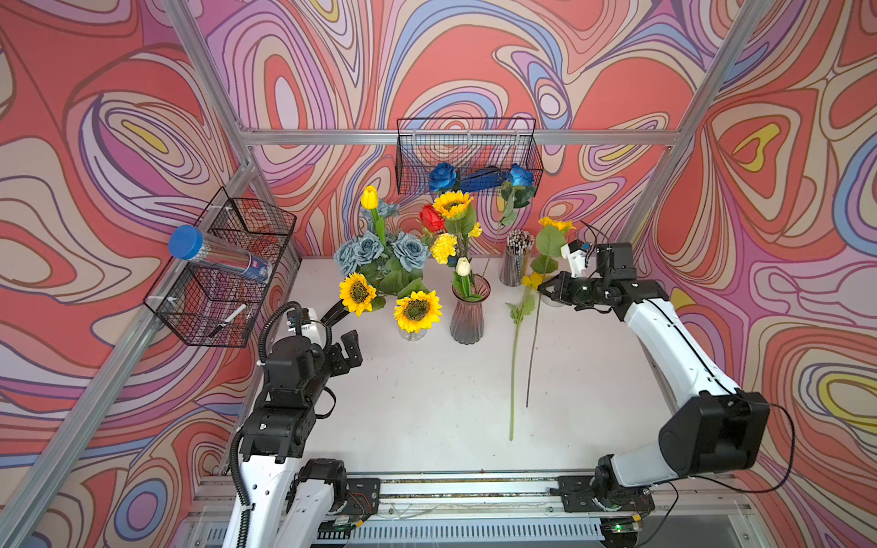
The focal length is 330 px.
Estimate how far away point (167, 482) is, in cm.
67.7
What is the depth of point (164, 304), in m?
0.630
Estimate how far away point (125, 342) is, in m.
0.581
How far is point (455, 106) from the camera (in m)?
0.876
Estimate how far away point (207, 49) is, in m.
0.756
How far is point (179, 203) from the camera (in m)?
0.712
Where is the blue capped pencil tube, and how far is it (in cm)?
(187, 241), 64.0 cm
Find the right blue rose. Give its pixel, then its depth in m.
(518, 190), 0.776 m
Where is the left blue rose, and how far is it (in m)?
(442, 176), 0.755 m
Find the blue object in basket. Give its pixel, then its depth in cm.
(489, 177), 90.8 cm
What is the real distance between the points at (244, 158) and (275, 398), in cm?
74.4
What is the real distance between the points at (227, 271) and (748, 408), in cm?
91.8
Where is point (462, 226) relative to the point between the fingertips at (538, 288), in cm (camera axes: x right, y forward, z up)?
-19.2, -6.1, 14.2
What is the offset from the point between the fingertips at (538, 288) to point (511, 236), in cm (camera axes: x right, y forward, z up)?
-2.5, 19.8, 16.0
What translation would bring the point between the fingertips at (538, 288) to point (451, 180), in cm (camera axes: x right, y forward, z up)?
-21.8, -6.8, 24.4
